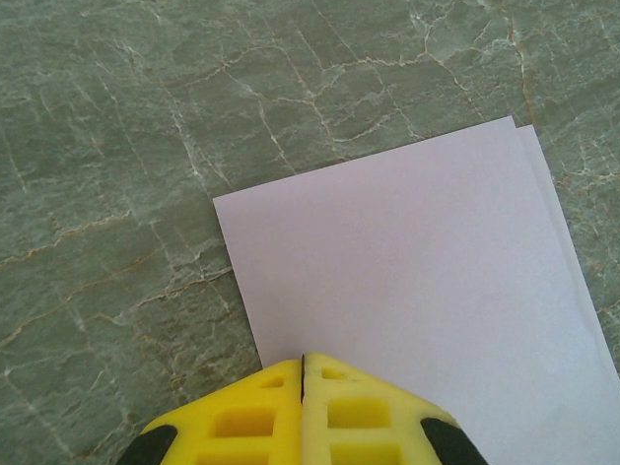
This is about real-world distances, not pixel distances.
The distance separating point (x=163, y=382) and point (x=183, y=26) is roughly 0.089 meters.
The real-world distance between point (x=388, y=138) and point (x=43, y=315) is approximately 0.096 meters.
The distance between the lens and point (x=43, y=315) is 0.083 meters.
